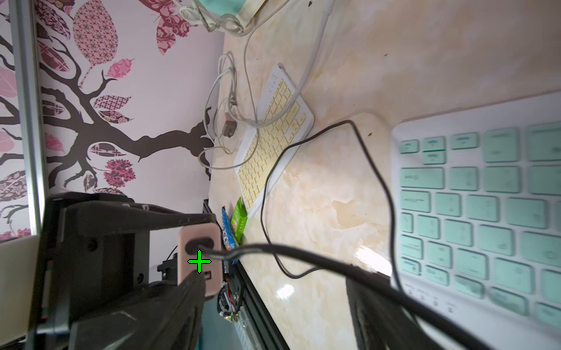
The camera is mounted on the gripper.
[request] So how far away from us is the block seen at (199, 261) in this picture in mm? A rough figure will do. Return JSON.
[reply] {"estimate_mm": 122}
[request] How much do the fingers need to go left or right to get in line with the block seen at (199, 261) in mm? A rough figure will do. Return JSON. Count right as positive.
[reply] {"right_mm": -47}
